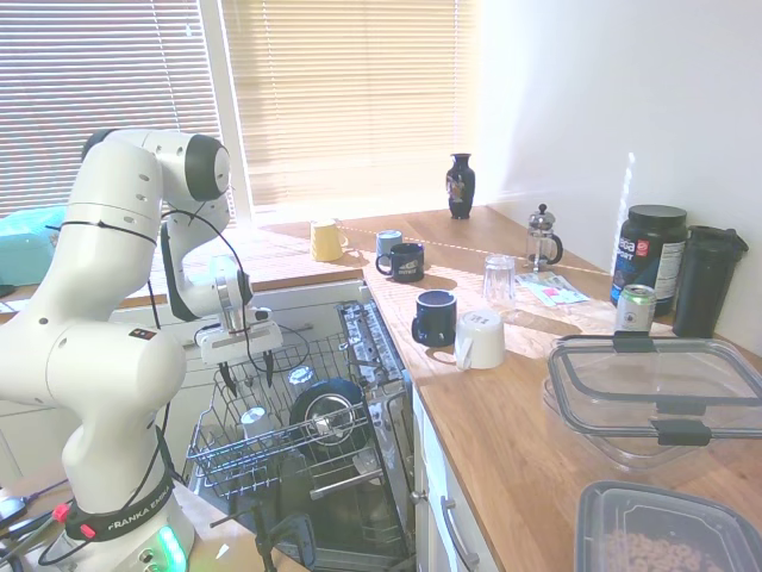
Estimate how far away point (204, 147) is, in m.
0.693
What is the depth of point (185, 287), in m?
1.005
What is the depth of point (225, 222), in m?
0.902
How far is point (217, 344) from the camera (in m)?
1.143
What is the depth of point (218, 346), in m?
1.145
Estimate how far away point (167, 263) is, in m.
0.936
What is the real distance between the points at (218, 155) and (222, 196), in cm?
17.0
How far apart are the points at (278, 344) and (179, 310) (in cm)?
27.2
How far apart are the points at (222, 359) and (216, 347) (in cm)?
3.3
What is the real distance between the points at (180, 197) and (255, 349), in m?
0.539
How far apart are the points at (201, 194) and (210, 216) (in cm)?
15.2
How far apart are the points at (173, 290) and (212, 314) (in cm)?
10.2
